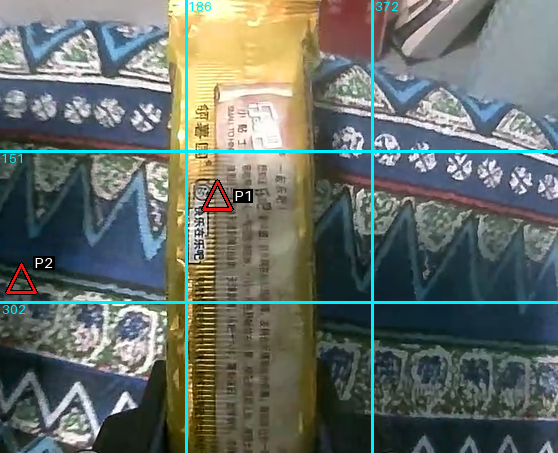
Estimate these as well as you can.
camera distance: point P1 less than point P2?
yes
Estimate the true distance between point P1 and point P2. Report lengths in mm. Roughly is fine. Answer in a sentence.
The distance is about 107 millimetres.
